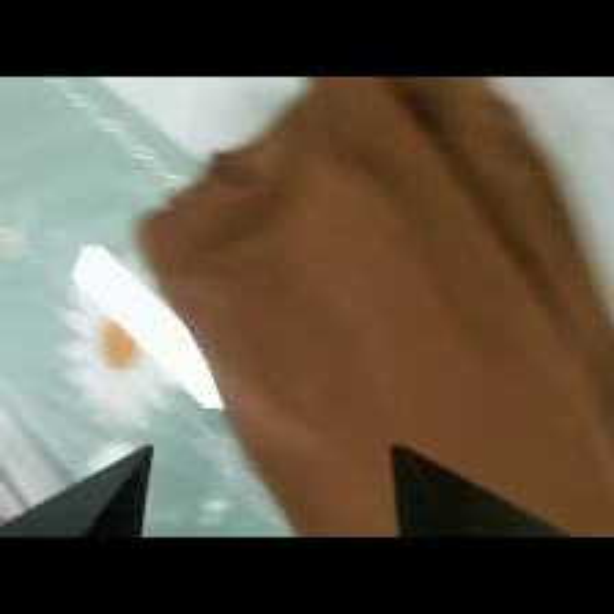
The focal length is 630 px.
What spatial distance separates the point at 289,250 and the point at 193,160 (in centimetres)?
8.7

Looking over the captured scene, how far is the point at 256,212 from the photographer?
0.323 meters

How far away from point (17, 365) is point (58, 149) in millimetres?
178

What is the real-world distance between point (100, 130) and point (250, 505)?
10.07 inches

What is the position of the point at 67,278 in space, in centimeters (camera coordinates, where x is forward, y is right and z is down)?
(44.9, -14.2, -4.5)

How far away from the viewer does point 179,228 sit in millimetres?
341

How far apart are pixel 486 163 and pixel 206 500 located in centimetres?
26.7

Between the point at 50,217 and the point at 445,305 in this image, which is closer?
the point at 445,305

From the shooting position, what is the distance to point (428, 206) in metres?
0.288

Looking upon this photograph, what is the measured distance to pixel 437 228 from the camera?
288 millimetres

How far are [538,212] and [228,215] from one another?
14.9 cm

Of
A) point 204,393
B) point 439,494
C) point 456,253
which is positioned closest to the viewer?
point 439,494

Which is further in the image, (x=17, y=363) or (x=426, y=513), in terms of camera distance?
(x=17, y=363)

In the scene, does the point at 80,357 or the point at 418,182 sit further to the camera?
the point at 80,357

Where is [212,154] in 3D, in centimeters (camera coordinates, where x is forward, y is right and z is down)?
(34.7, -3.0, -10.3)

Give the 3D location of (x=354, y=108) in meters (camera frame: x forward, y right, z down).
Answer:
(0.297, 0.042, -0.110)

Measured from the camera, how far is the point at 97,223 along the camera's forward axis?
1.374ft

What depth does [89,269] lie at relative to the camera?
43.5 centimetres

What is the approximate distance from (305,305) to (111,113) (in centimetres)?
18.2

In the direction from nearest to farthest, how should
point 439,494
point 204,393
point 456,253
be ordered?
point 439,494 → point 456,253 → point 204,393

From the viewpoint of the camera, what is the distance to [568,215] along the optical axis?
253 millimetres

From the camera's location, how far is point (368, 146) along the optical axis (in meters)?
0.299

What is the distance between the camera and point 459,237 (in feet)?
0.931
